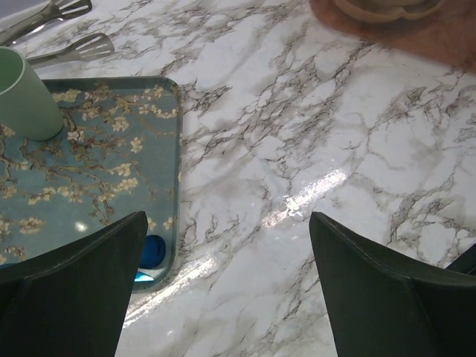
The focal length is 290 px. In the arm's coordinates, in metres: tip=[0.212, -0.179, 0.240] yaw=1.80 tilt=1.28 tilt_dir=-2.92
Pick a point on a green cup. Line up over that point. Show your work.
Green cup: at (30, 111)
Spot straight below the gripper: (235, 270)
Error right in the image ≈ -0.250 m
Error up in the image ≈ 0.179 m
Image right, in the arm's axes = (cos(yaw), sin(yaw)) = (cos(1.80), sin(1.80)) = (-0.227, 0.974)
Image up, in the arm's axes = (-sin(yaw), cos(yaw)) = (-0.974, -0.227)
Move = error right * image right + error up * image up = -0.250 * (-0.227, 0.974) + 0.179 * (-0.974, -0.227) = (-0.118, -0.284) m
New position = tip + move = (0.212, -0.179) + (-0.118, -0.284) = (0.094, -0.463) m
Distance to move = sqrt((-0.118)^2 + (-0.284)^2) = 0.308 m
Lined up to begin with (within 0.02 m)? 0.308 >= 0.02, so no
